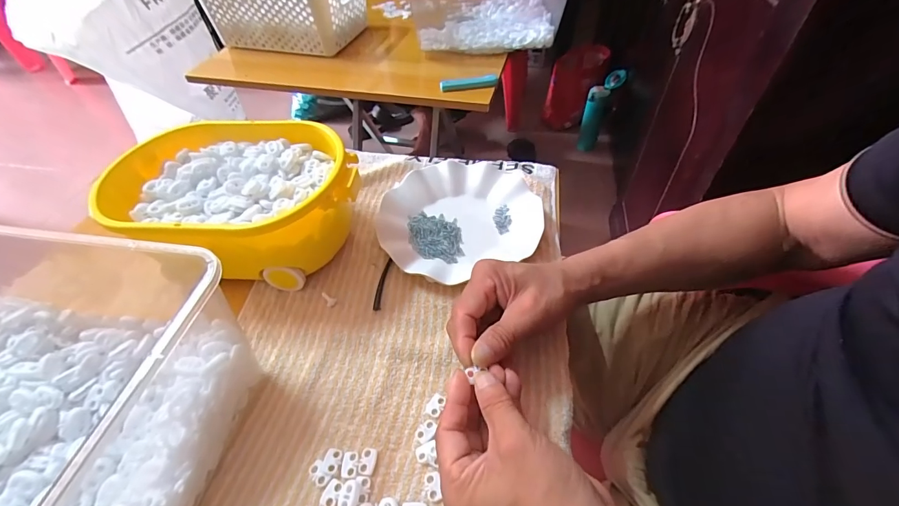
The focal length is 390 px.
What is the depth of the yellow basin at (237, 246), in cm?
41.4
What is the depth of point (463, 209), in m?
0.440
